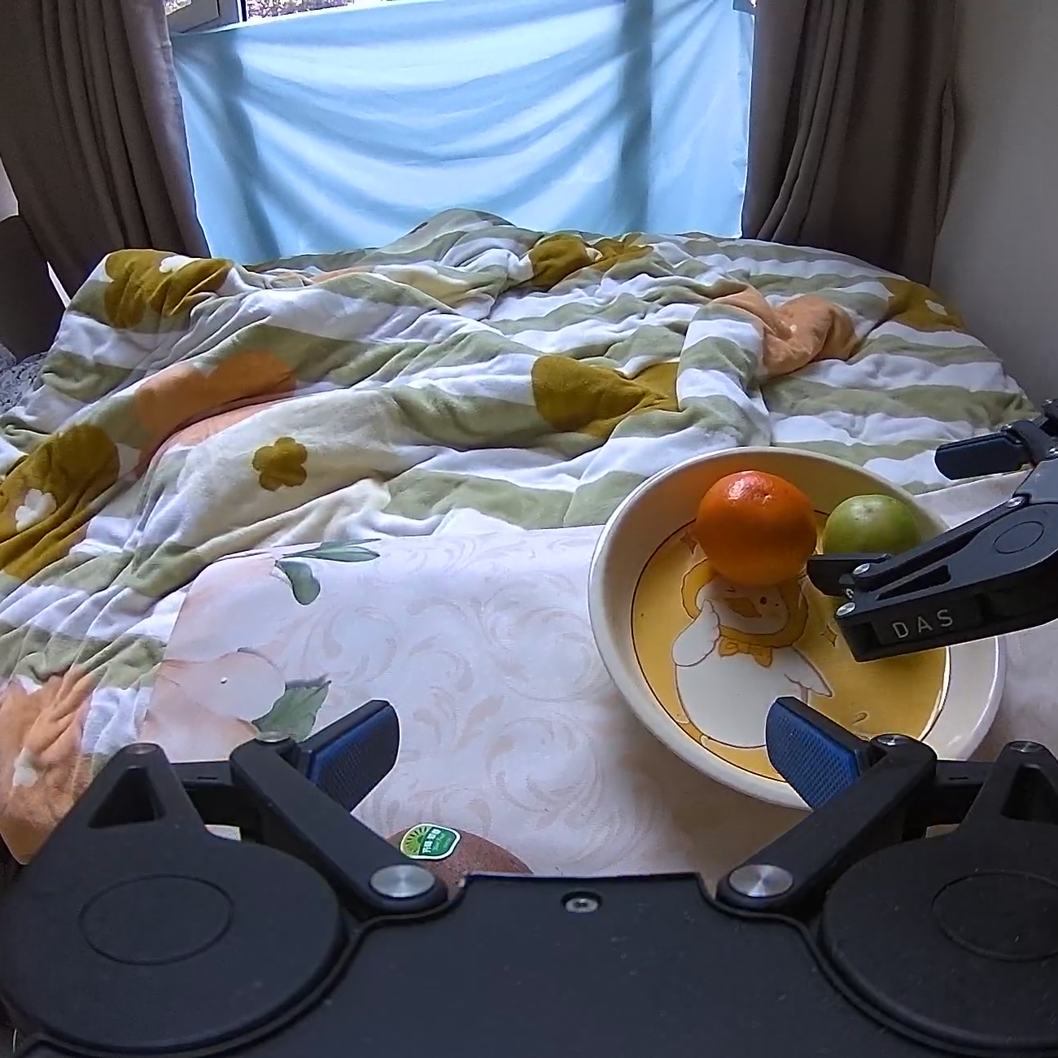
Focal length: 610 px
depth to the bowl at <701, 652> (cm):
26.6
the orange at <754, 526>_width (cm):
5.8
